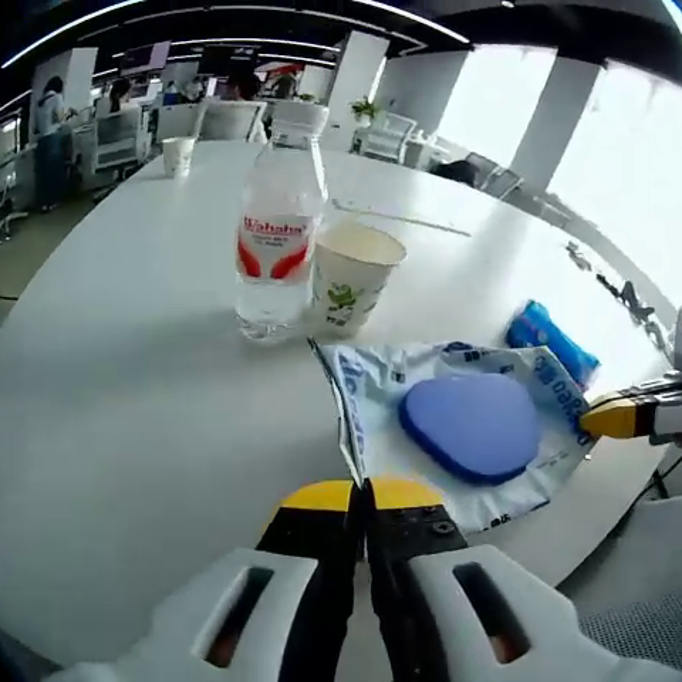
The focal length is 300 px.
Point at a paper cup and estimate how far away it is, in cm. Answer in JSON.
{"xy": [353, 284], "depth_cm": 21.4}
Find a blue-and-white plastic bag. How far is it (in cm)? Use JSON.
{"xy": [371, 377], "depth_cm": 15.3}
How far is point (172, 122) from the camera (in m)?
2.640
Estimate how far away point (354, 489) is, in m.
0.103
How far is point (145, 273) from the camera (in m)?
0.255
